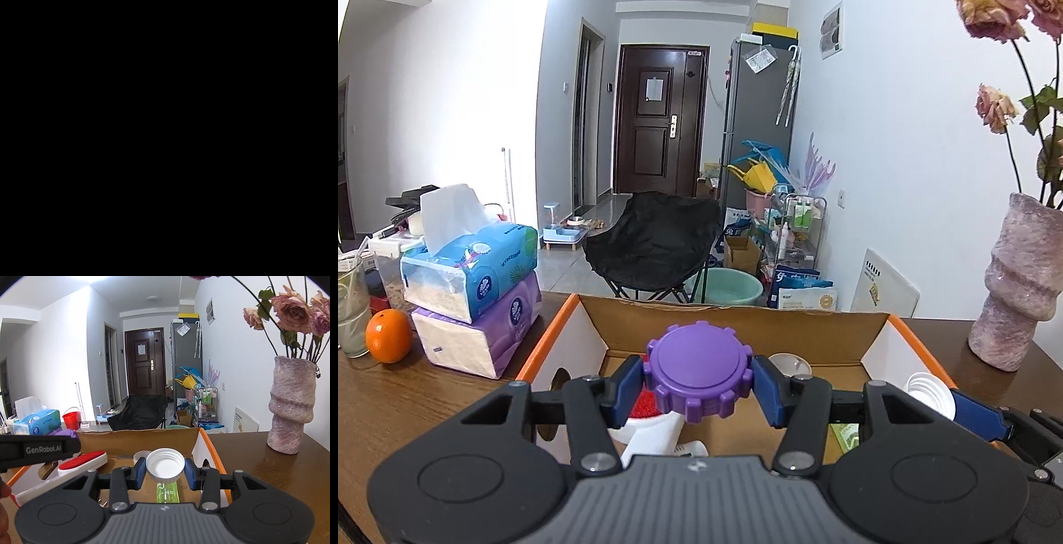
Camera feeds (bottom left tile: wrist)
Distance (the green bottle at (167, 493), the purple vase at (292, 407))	0.3m.
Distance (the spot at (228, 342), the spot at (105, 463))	1.5m.
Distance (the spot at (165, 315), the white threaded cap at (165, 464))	4.7m.
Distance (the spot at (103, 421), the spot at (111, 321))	2.5m.
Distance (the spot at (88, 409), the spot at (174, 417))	1.6m.
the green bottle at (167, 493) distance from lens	0.2m.
